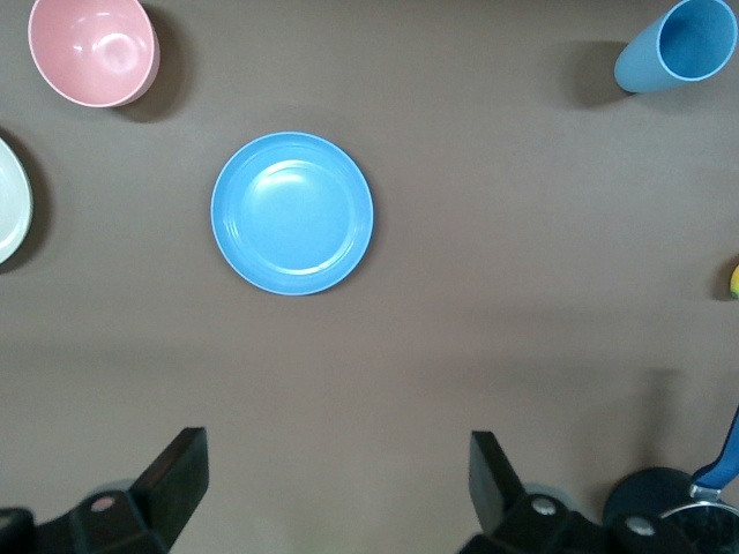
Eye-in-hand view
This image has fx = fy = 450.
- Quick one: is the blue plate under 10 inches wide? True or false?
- True.
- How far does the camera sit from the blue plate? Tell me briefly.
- 22.1 inches, roughly.
